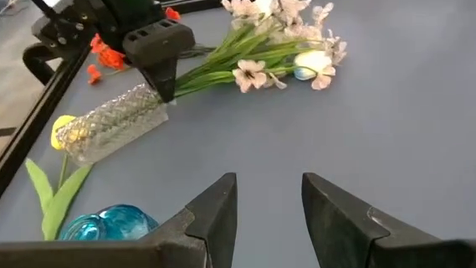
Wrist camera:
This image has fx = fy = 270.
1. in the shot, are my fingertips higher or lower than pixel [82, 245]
In the shot, the fingertips appear higher than pixel [82, 245].
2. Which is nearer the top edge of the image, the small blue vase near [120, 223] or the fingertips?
The fingertips are closer to the top edge than the small blue vase near [120, 223].
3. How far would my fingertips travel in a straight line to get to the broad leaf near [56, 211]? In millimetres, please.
292mm from the fingertips.
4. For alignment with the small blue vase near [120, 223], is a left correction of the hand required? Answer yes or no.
yes
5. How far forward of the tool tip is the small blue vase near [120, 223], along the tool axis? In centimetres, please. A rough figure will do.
5cm forward.
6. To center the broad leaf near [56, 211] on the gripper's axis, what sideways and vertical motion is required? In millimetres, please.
Move the gripper 217mm left and 120mm down.
